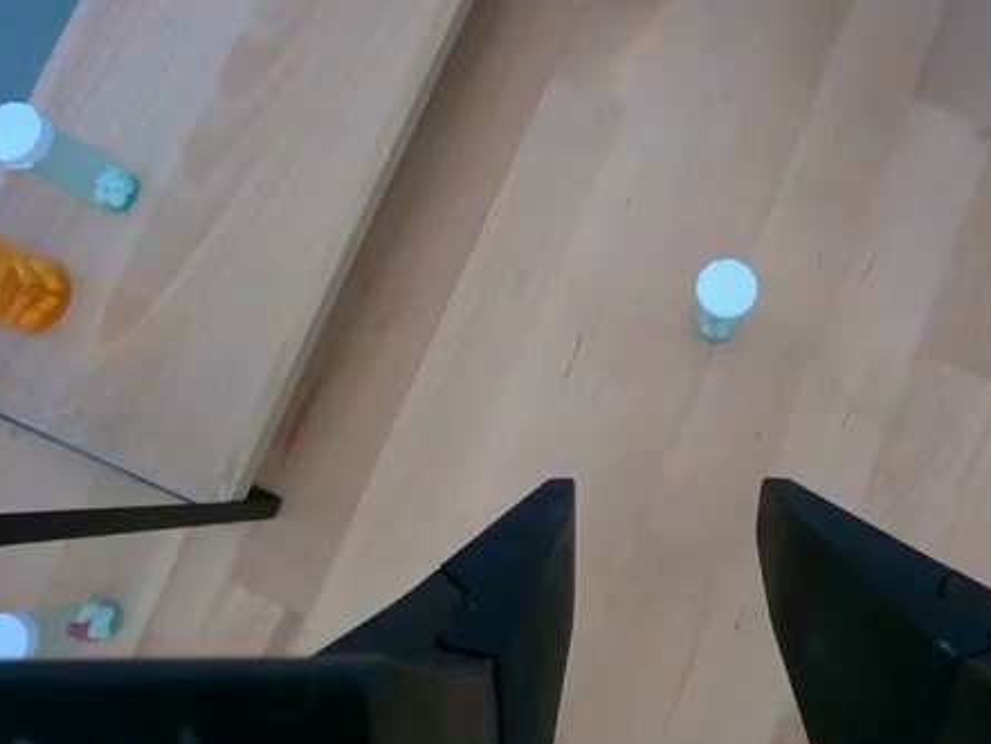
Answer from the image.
In a top-bottom mirrored copy of this photo, which side shows the small pale bluish-green bottle @ [23, 140], left or right? Answer: left
In standard image coordinates, is the x value of the small pale bluish-green bottle @ [23, 140] greater than half the image width? Answer: no
From the camera's view, which way would the white round cap @ [729, 286] have to be slid to move it toward the gripper, right or left? Answer: left
Which side of the white round cap @ [729, 286] do I put my fingers on to slide it farther from the gripper, right or left, in the camera view? Answer: left
